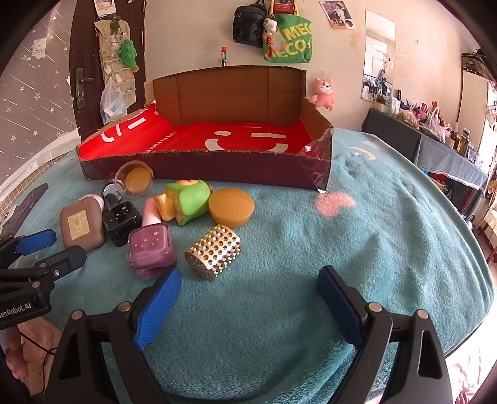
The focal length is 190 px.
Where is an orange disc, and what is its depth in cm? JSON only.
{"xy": [231, 207], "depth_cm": 14.8}
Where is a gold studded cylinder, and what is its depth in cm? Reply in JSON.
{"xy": [214, 252], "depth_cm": 10.8}
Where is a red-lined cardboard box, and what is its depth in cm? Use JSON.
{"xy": [217, 165], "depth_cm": 18.4}
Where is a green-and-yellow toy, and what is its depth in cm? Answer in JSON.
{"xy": [186, 202], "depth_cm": 13.8}
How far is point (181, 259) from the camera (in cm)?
12.7
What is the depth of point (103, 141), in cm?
24.4
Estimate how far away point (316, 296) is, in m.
0.105
